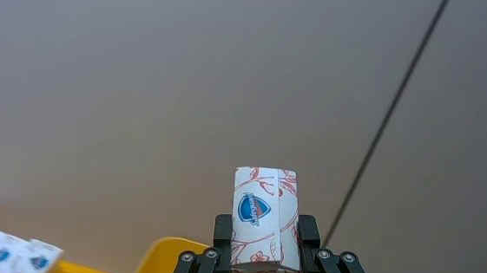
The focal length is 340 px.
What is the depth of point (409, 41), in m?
0.321
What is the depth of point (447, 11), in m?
0.309
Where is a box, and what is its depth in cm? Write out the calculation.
Position in the image: (265, 250)
Edges: (233, 232), (296, 238)
Apparent span = √((296 - 233)² + (238 - 232)²) = 63 px
Real span ≈ 3.0 cm
Depth = focal length · real span / apparent span = 340 · 3.0 / 63 = 16.2 cm
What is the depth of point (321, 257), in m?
0.149
